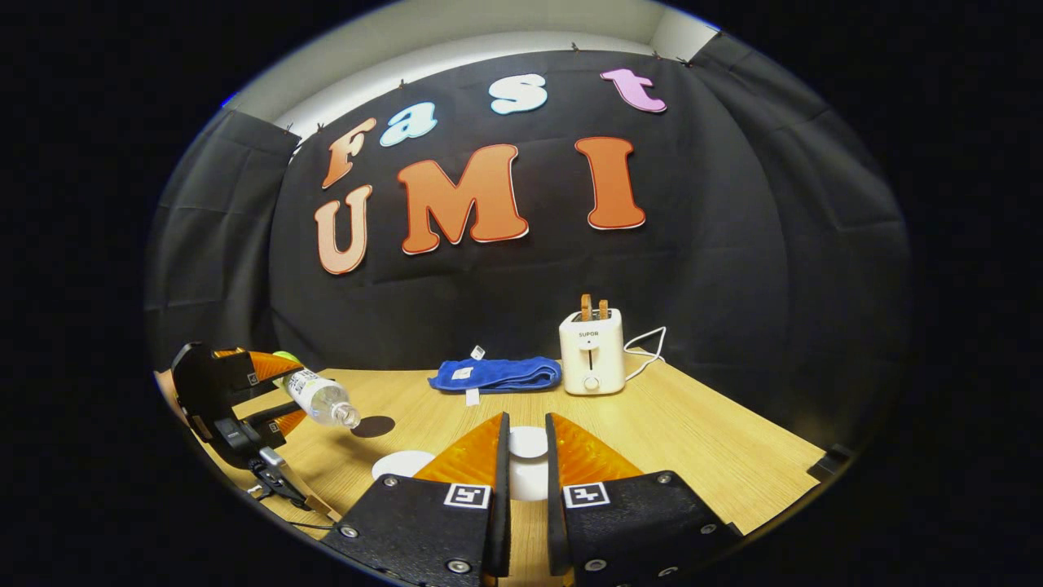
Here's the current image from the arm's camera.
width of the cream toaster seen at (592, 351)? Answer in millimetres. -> 113 millimetres
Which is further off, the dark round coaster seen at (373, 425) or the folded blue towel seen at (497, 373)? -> the folded blue towel
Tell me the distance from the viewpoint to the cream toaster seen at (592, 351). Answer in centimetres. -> 42.1 centimetres
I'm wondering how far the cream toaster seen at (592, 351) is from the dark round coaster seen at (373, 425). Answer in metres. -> 0.427 metres
